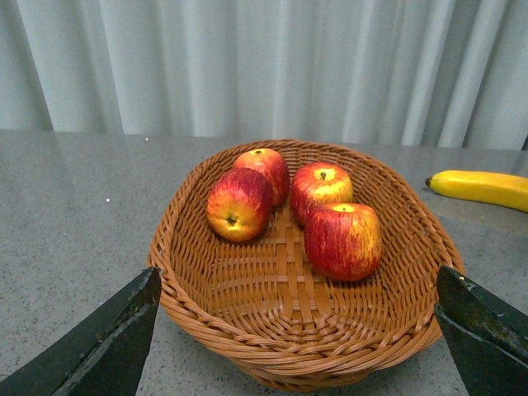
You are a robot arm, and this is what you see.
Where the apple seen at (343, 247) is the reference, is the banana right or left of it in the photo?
Right.
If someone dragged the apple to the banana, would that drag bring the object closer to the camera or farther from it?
Farther.
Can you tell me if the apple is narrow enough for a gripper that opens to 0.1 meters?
Yes.
